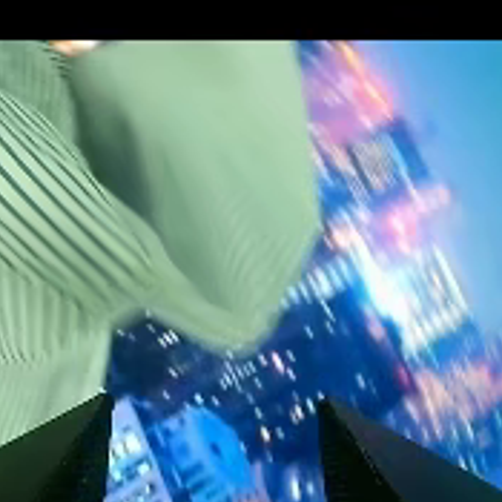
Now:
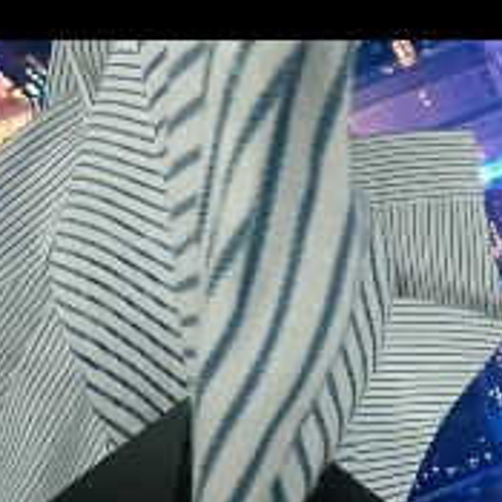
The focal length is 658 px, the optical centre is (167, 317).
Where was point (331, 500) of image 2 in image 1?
on the gripper
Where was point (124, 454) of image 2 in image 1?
on the gripper
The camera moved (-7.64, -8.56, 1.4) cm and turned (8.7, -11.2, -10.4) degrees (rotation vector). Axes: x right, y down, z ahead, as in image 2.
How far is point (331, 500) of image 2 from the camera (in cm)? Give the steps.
In image 1: it moves with the camera, so can't triangulate
Depth ≈ 10.7 cm
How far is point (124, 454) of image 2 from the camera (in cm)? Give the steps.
In image 1: it moves with the camera, so can't triangulate
Depth ≈ 12.7 cm
